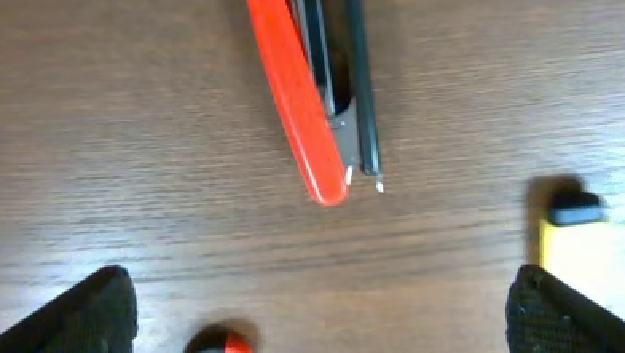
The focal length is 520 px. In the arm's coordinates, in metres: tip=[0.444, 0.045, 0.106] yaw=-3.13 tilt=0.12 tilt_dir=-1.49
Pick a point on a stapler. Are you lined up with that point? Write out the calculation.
Stapler: at (316, 66)
Where the gripper would land: (325, 110)
Gap right in the image ≈ -0.004 m
Gap up in the image ≈ 0.016 m
Image right, in the arm's axes = (cos(yaw), sin(yaw)) = (cos(-3.13), sin(-3.13)) = (-1.000, -0.012)
Image up, in the arm's axes = (-sin(yaw), cos(yaw)) = (0.012, -1.000)
Move = gap right × image right + gap up × image up = -0.004 × (-1.000, -0.012) + 0.016 × (0.012, -1.000) = (0.004, -0.016) m
New position = tip + move = (0.444, 0.045) + (0.004, -0.016) = (0.448, 0.029) m
Distance to move = √(0.004² + (-0.016)²) = 0.016 m
Lined up (within 0.02 m)? 0.016 < 0.02, so yes
